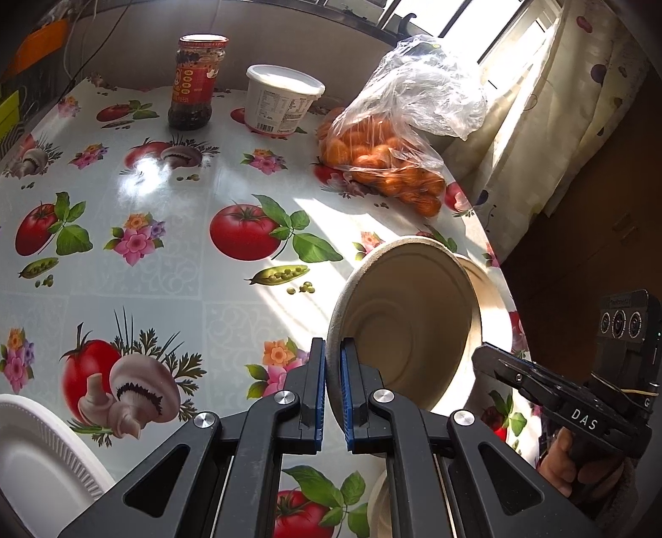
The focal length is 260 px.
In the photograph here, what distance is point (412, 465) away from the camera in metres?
0.047

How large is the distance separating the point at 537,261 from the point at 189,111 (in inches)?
43.22

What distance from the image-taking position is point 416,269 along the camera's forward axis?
0.545 ft

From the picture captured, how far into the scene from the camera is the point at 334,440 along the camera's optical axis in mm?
162

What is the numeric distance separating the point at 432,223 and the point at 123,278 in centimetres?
40.3

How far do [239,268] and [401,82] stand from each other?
293 mm

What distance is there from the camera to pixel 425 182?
0.345 metres

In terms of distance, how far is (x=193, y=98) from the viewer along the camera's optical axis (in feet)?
0.806

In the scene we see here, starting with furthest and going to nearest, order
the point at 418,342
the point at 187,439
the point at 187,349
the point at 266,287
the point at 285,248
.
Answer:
the point at 285,248 > the point at 266,287 > the point at 418,342 > the point at 187,349 > the point at 187,439

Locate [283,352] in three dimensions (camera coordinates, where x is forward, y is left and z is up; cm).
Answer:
(18.7, 3.6, -6.3)

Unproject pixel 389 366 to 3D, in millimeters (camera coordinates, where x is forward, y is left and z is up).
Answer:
(168, -41, -67)

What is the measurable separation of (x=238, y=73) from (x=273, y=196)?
365 millimetres

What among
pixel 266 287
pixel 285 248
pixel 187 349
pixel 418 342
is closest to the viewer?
pixel 187 349

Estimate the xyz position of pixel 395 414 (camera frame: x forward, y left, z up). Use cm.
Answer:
(6.7, -2.0, -4.3)

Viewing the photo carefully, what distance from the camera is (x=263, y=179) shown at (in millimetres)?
282

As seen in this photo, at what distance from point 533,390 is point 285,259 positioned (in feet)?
0.734

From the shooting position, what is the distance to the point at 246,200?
0.830 feet

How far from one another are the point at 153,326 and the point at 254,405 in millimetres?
133

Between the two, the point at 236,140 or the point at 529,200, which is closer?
the point at 236,140

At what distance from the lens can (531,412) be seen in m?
0.256

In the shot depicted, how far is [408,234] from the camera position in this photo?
33.5 centimetres

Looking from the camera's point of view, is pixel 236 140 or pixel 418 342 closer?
pixel 418 342

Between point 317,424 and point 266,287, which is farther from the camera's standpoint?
point 266,287
